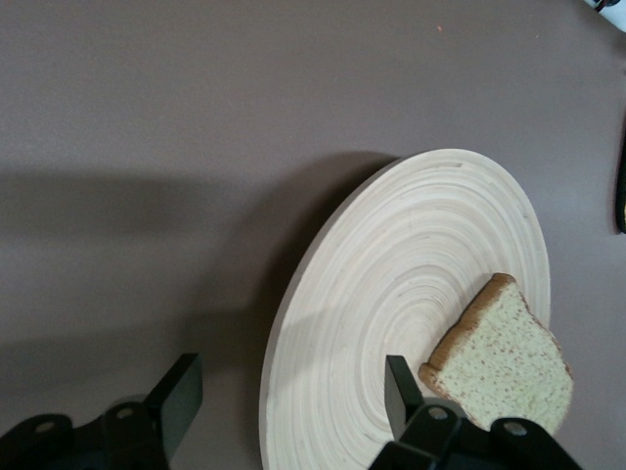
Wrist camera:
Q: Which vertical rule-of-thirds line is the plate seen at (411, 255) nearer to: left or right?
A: Right.
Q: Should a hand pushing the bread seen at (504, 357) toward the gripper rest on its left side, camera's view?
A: No.
